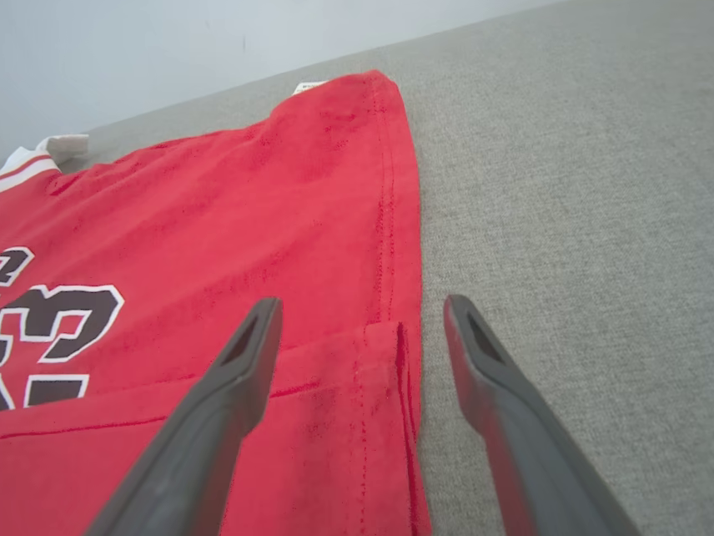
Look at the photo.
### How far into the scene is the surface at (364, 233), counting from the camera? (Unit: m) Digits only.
0.186

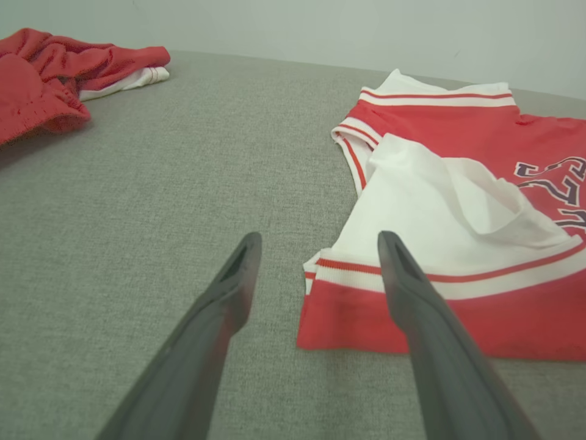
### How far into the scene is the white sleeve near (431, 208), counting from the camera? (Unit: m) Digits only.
0.175

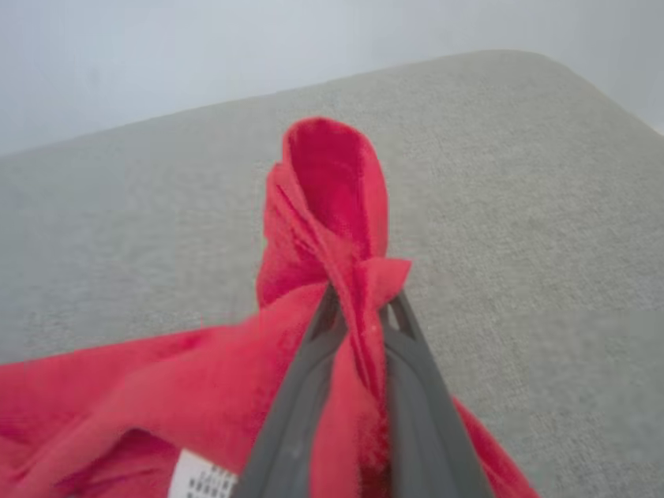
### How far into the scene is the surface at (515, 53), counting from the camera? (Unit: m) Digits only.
0.352

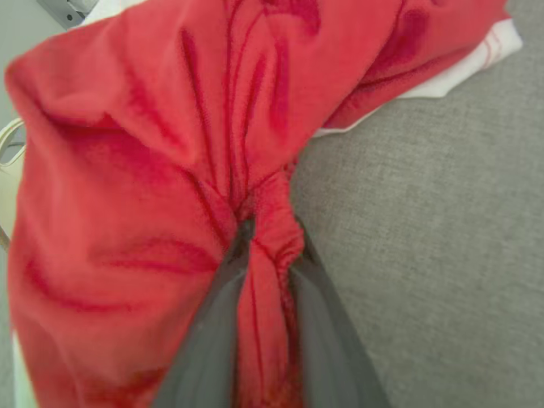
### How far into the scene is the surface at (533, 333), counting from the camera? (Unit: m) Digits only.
0.068

